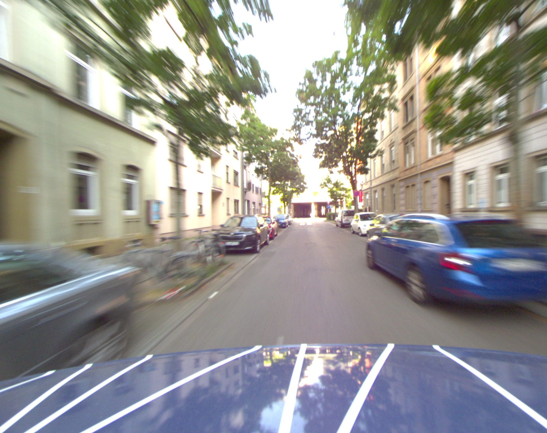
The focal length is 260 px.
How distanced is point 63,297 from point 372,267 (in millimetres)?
5669

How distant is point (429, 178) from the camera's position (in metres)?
16.0

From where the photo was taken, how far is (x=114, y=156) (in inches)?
385

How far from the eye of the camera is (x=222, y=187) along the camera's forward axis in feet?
69.7

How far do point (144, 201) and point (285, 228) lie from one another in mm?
16789

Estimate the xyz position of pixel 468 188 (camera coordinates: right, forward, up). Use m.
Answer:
(10.19, 12.22, 1.47)

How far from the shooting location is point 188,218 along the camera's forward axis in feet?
50.1

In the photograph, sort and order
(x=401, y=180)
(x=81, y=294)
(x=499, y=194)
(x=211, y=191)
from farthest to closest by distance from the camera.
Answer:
(x=401, y=180) → (x=211, y=191) → (x=499, y=194) → (x=81, y=294)

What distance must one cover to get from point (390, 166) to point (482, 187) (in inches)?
523

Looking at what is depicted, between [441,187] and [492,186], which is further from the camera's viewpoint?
[441,187]

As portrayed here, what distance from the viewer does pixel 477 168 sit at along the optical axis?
36.8 feet

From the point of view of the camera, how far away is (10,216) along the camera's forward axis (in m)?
6.69

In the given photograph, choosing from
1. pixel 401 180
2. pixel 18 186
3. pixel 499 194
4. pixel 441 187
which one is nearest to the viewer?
pixel 18 186

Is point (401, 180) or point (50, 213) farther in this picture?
point (401, 180)

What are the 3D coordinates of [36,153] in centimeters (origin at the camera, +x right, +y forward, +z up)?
(-567, 704, 153)

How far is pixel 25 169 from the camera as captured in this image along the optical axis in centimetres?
676

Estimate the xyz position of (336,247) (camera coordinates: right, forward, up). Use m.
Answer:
(3.21, 12.37, -1.51)

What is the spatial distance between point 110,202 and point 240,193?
57.2 feet

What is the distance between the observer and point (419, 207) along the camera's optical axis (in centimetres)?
1726

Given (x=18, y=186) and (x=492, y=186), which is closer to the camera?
(x=18, y=186)

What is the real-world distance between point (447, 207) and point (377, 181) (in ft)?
45.7

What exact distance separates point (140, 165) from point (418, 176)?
17.0 meters

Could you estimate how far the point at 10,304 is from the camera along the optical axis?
7.45 ft
